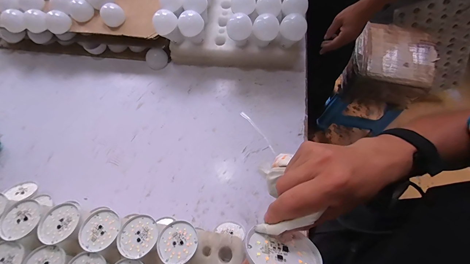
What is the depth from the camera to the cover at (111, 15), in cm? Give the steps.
Opposite edges: (99, 15), (125, 15)
Real size across the view ~ 7.3 cm
Apparent size = 125 - 99 = 26 px
Focal length ~ 230 px
Depth = focal length * real size / apparent size = 230 * 7.3 / 26 = 64.6 cm
